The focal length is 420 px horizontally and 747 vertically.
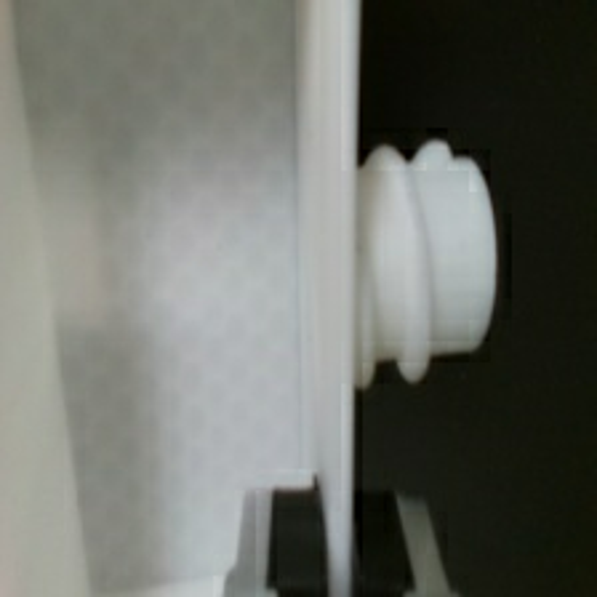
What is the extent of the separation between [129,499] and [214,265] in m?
0.06

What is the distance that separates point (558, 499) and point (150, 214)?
138 millimetres

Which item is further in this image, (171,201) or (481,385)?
(481,385)

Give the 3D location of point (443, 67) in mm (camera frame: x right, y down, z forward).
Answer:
(37, -33, 111)

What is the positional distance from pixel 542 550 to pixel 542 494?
13 mm

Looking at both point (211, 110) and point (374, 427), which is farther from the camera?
point (374, 427)

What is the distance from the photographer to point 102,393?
0.396 feet

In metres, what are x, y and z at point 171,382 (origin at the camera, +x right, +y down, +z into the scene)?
(-0.036, 0.014, 0.115)

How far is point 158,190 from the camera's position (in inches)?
4.14

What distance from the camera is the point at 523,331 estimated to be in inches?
5.05

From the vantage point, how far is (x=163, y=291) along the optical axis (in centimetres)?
11.0

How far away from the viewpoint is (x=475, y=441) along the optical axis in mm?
134

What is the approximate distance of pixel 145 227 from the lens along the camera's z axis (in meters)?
0.11

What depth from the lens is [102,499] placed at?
5.25 inches

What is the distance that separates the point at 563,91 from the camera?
116 millimetres

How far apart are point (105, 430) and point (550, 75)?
0.454 feet

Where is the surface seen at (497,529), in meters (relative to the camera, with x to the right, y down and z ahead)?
(0.065, 0.044, 0.141)

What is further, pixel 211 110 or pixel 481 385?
pixel 481 385

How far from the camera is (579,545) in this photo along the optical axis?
146 millimetres

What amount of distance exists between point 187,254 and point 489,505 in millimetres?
106

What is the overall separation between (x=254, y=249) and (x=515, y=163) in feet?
0.24
